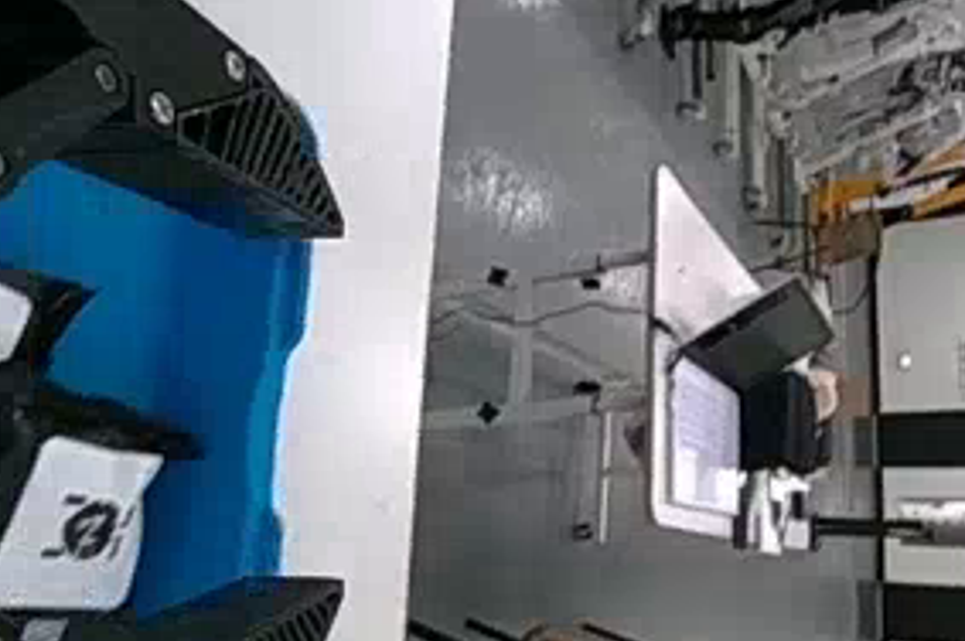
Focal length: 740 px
<question>How far is the white label at (66, 557) from where the picture was taken? Answer in a sentence.</question>
<answer>That's 293 mm.</answer>
<question>Tell me if the white label at (66, 557) would slide into a 20 mm opening without touching the sides. Reply YES or NO.</question>
<answer>NO.</answer>
